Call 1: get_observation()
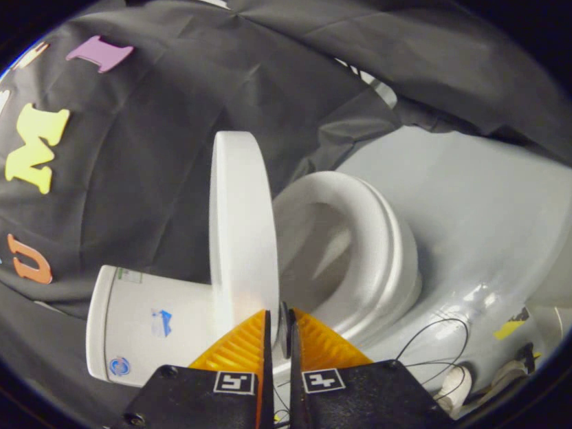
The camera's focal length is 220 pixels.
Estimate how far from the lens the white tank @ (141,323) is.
362 mm

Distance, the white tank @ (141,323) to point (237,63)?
890 mm

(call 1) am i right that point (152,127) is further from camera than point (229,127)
nope

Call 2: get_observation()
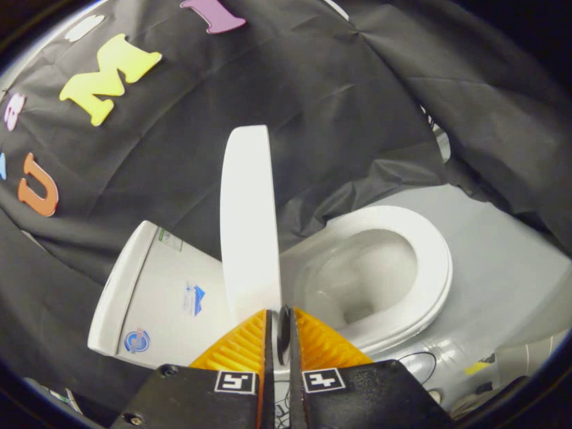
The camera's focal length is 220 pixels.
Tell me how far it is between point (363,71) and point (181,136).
676 mm

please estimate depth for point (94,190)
611 mm

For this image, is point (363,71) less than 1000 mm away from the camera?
yep

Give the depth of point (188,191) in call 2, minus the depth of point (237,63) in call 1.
217 mm

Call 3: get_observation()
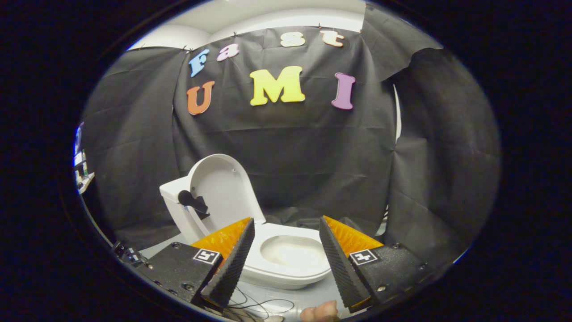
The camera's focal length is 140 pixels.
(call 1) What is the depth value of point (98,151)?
515 mm

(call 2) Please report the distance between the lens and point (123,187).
658 mm

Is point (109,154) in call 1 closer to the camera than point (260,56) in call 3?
yep

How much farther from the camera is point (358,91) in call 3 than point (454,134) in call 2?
185 mm

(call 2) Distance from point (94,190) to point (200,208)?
468 mm

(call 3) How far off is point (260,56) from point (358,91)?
697 mm

